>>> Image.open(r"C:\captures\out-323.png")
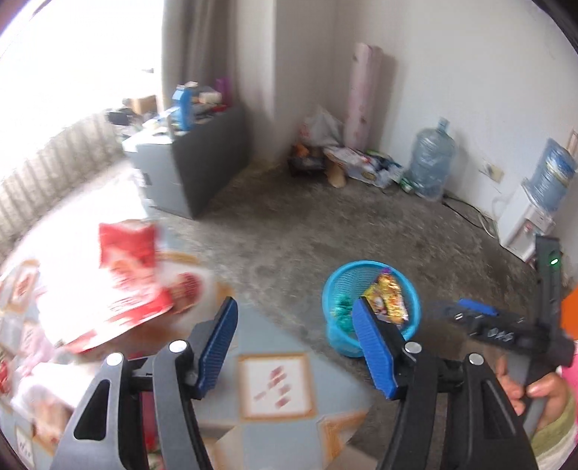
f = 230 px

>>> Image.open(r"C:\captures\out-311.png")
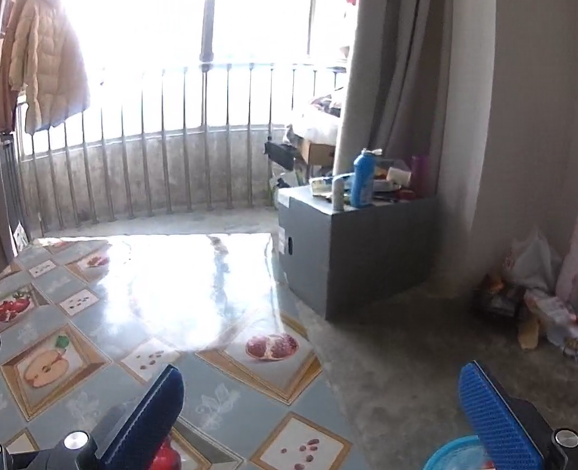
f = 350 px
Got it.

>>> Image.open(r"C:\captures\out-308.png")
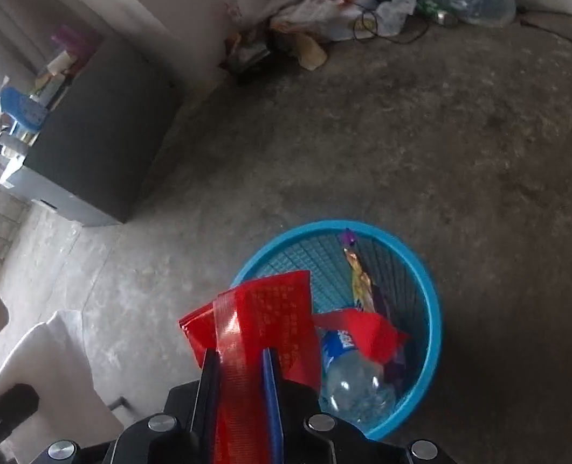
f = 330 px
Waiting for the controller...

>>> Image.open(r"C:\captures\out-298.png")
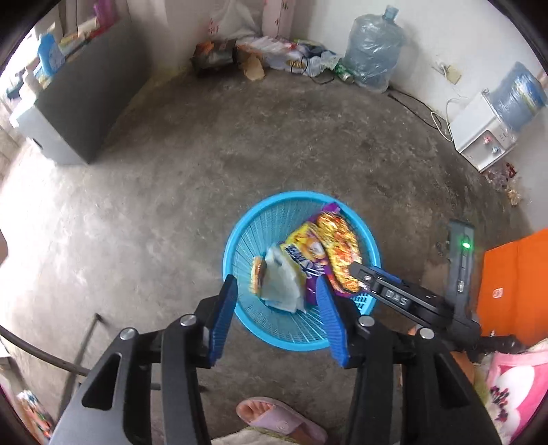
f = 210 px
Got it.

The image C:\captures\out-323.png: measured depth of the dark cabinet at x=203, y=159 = 0.954 m
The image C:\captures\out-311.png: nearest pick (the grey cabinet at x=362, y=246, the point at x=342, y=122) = the grey cabinet at x=362, y=246
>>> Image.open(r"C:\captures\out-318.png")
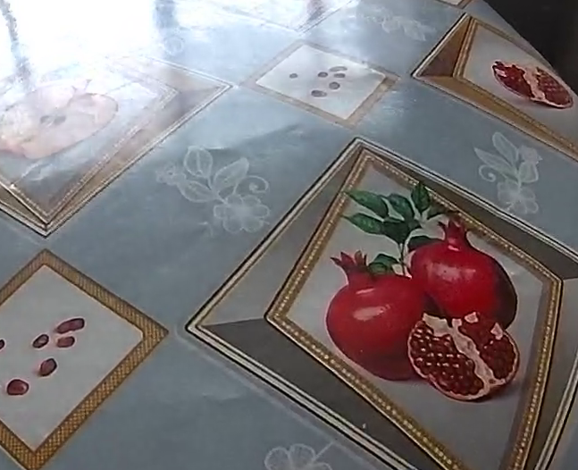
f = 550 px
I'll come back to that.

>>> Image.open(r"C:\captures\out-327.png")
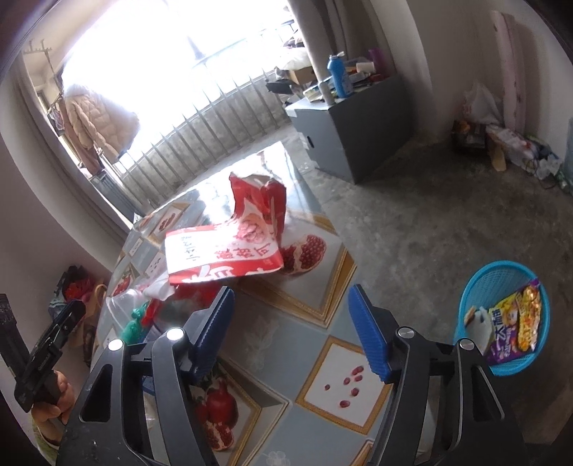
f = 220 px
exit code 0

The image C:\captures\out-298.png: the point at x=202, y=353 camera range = 0.069 m
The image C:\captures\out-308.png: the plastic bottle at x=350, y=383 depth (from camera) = 0.287 m
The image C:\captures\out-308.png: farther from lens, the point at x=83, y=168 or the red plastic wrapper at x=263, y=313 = the point at x=83, y=168
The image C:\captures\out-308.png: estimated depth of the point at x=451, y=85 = 0.650 m
